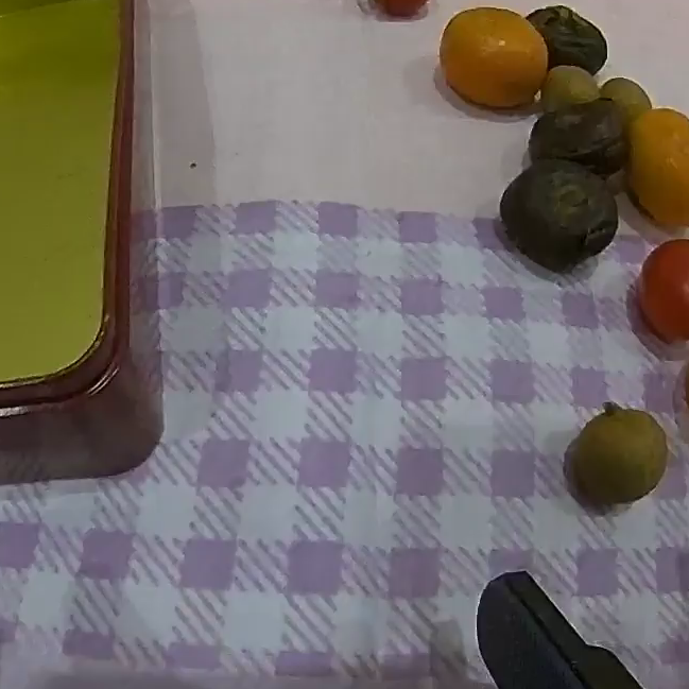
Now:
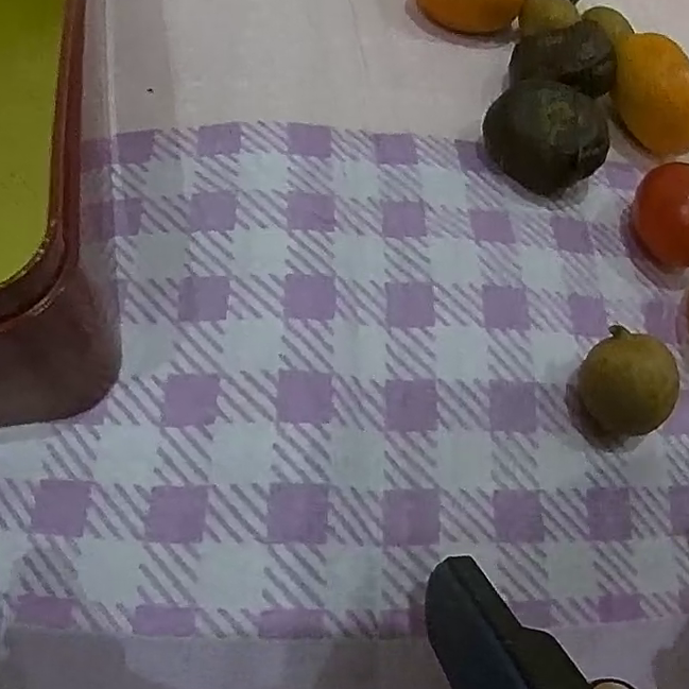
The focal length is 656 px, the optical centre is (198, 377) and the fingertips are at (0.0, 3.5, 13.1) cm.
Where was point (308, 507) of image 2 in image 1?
[324, 562]
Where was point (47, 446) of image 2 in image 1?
[95, 499]
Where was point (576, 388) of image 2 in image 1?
[573, 456]
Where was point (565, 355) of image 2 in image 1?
[565, 426]
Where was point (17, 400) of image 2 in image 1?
[69, 458]
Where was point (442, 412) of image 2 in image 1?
[447, 478]
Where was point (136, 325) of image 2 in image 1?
[176, 392]
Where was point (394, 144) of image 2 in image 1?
[417, 223]
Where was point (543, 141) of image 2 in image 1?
[554, 223]
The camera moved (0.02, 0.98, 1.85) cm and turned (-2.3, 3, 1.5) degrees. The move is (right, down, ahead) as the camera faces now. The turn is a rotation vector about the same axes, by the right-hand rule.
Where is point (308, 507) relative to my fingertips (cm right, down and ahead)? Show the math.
Same point in image 1: (324, 562)
Lens distortion: too large to triangulate
Depth by eye: about 13.6 cm
Right of the camera = (x - centre x) * depth / focal length = (308 - 198) * 13.6 / 656 = 2.3 cm
Down from the camera = (y - centre y) * depth / focal length = (507 - 377) * 13.6 / 656 = 2.7 cm
Offset = (right, down, depth) - fingertips = (2.3, 2.7, 13.6) - (0.0, 3.5, 13.1) = (2.3, -0.8, 0.5) cm
Would the fingertips close on that exact spot? maybe
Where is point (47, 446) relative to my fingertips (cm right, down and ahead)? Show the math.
Same point in image 1: (95, 499)
Lens distortion: small
With the camera's turn undone = (95, 499) rotated by (2.3, -3, -1.5) degrees = (63, 476)
Parallax in y = 476 - 446 = 30 px
Pixels from centre = 476 - 377 = 99 px
Depth = (focal length * move down - pixels from centre * move ahead) / parallax = (656 * 0.98 - 99 * 1.85) / 30 = (642.88 - 183.15) / 30 = 459.73 / 30 = 15.3 cm
Right of the camera = (x - centre x) * depth / focal length = (47 - 198) * 15.3 / 656 = -3.5 cm
Down from the camera = (y - centre y) * depth / focal length = (446 - 377) * 15.3 / 656 = 1.6 cm
Offset = (right, down, depth) - fingertips = (-3.5, 1.6, 15.3) - (0.0, 3.5, 13.1) = (-3.5, -1.9, 2.2) cm
Would the fingertips close on that exact spot? no
